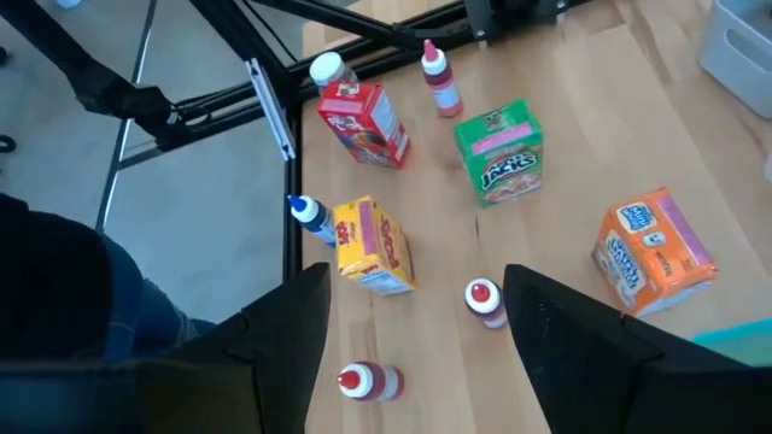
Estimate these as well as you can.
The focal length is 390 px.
### To hold on to the orange carton at (648, 251) for as long as possible while panning, which way should the camera go, left or right?
right

### Which side should I shove the orange carton at (648, 251) from, right or left, so it slides out of the frame across the more distant side edge?
right

